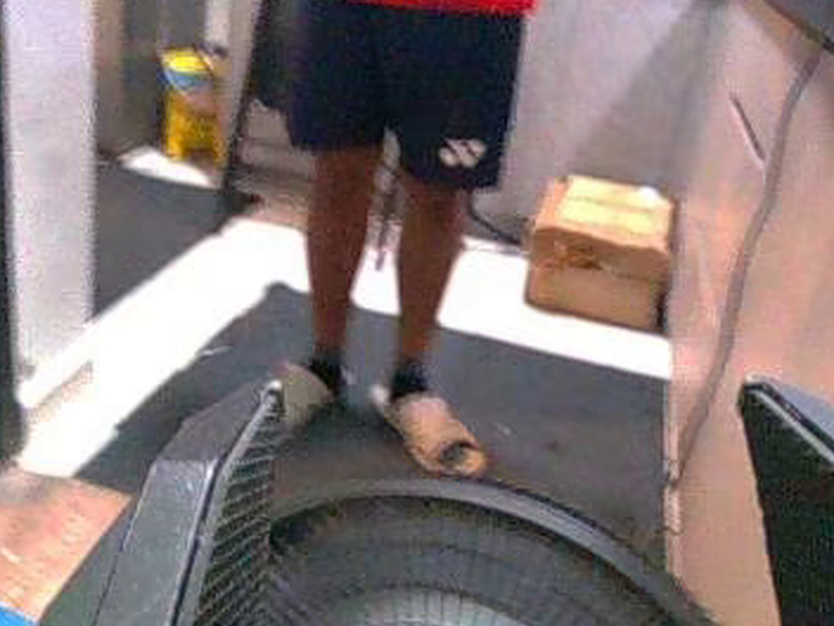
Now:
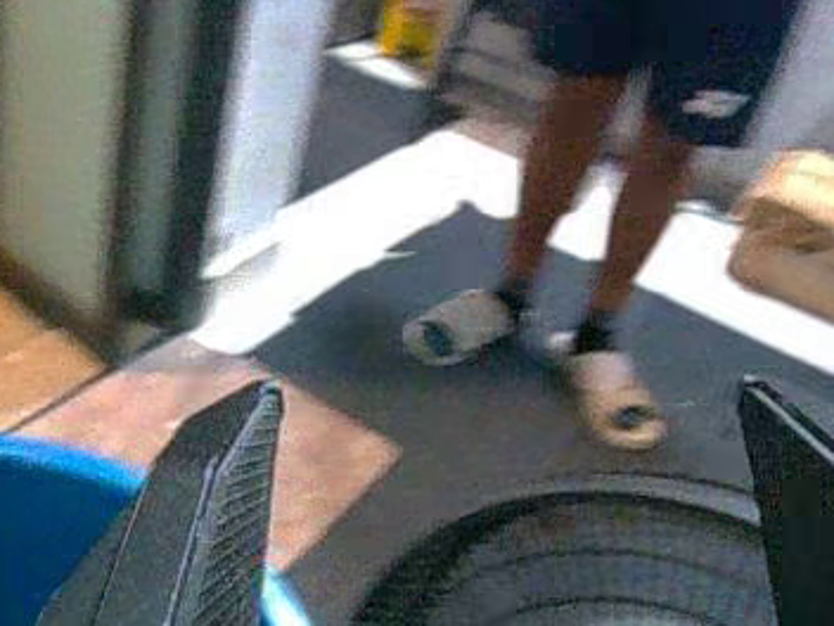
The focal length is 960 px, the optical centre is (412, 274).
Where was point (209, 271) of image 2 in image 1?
[19, 400]
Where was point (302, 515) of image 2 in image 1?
hidden
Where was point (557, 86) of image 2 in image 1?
[322, 162]
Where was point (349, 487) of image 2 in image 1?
hidden
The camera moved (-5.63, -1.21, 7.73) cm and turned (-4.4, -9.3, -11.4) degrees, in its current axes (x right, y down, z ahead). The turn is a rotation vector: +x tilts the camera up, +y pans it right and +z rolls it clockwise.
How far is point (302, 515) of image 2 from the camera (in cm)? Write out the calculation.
Match in image 1: hidden, so can't triangulate
Depth by eye ~ 111.2 cm
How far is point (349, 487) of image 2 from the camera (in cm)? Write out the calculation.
Match in image 1: hidden, so can't triangulate
Depth by eye ~ 116.7 cm
